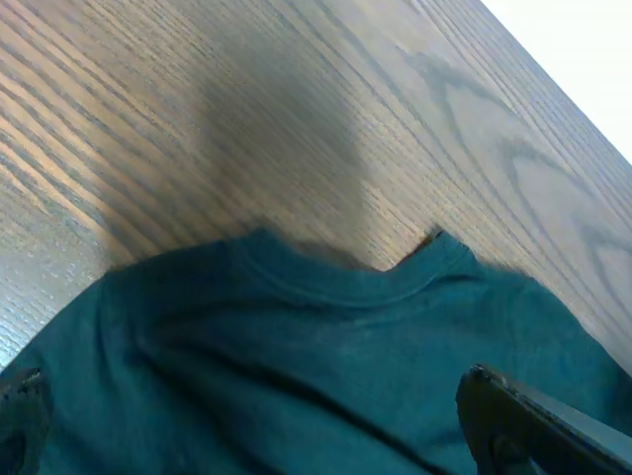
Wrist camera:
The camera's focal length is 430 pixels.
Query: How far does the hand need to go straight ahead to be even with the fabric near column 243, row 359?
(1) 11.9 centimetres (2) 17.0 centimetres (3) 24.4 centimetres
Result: (1) 11.9 centimetres
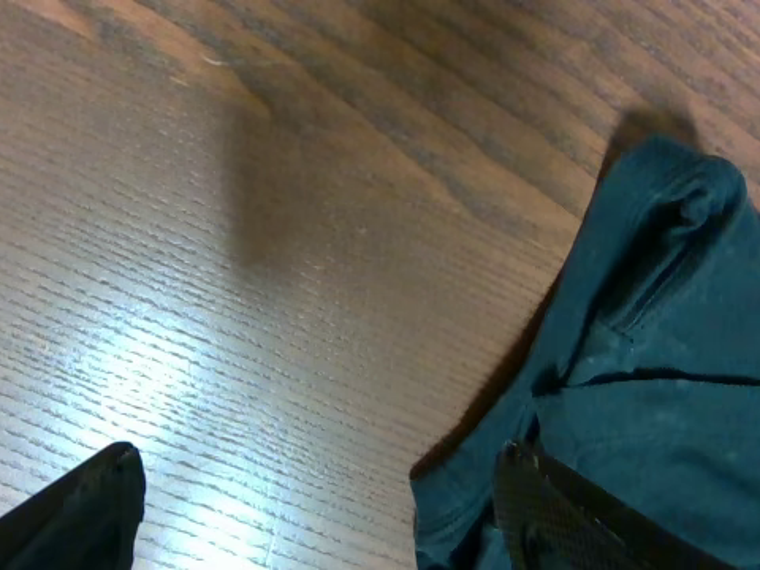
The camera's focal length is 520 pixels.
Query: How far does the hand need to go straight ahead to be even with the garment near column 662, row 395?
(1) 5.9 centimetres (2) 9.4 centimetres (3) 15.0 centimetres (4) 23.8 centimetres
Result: (2) 9.4 centimetres
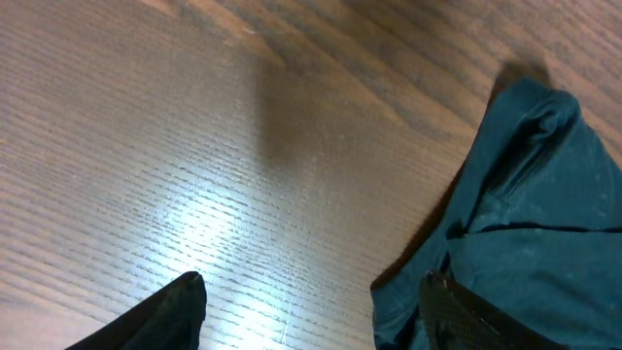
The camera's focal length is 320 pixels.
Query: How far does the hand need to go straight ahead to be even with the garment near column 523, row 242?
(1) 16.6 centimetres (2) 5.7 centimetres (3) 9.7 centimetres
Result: (3) 9.7 centimetres
